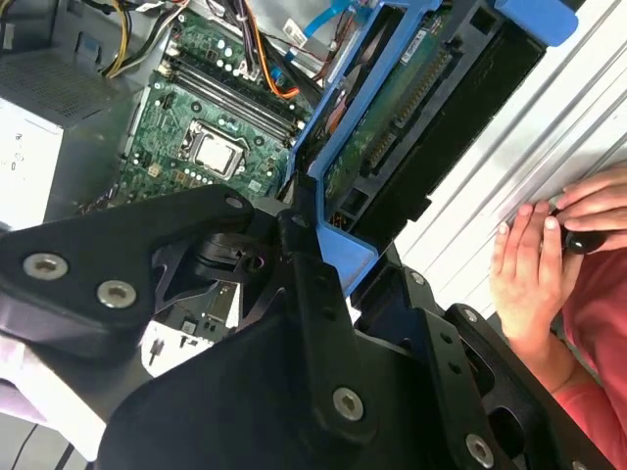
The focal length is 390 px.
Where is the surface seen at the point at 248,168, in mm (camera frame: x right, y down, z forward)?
(-74, -74, 454)

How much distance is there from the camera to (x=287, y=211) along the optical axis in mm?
124

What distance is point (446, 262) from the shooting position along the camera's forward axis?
53.6 cm

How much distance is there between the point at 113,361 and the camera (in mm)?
68

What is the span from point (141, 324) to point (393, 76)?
0.11 metres

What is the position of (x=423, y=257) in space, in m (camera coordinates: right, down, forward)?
(0.153, 0.034, 0.532)

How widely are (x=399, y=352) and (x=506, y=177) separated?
0.44m

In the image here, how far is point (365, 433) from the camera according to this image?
0.204 feet

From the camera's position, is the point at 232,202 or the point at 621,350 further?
the point at 621,350

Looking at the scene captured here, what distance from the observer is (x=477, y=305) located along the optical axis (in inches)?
22.51

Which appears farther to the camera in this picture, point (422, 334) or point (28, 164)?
point (28, 164)

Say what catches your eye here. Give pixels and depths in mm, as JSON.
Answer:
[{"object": "disk", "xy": [393, 127], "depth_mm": 117}]

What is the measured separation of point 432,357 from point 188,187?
0.43 m

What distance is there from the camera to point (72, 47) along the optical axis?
1.309 feet

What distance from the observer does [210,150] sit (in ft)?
1.43

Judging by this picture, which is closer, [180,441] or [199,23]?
[180,441]

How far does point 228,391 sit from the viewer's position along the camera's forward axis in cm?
6.7

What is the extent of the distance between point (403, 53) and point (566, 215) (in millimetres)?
413
